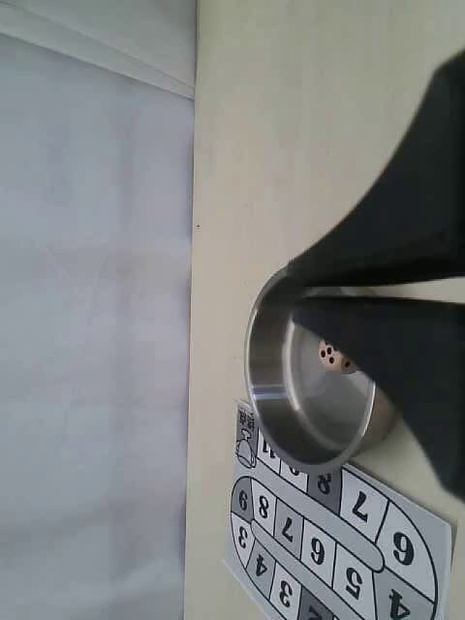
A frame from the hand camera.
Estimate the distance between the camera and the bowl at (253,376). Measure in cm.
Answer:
48.4cm
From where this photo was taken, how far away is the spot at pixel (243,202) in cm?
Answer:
59.5cm
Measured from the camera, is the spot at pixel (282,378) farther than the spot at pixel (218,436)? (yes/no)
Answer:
No
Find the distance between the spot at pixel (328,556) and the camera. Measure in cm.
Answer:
43.9cm
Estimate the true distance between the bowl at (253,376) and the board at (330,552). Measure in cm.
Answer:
17.3cm
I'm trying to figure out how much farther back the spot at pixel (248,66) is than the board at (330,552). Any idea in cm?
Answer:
15.9cm
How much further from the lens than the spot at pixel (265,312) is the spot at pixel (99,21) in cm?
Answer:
19.1cm
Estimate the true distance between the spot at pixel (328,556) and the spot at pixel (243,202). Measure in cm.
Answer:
39.8cm
